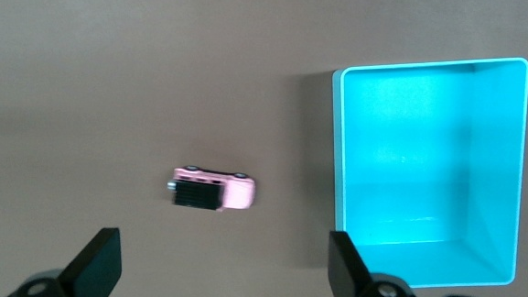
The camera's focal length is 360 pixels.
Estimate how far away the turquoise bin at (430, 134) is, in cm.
52.1
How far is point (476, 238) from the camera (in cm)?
56.0
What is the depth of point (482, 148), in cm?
53.9
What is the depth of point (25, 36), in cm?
54.7
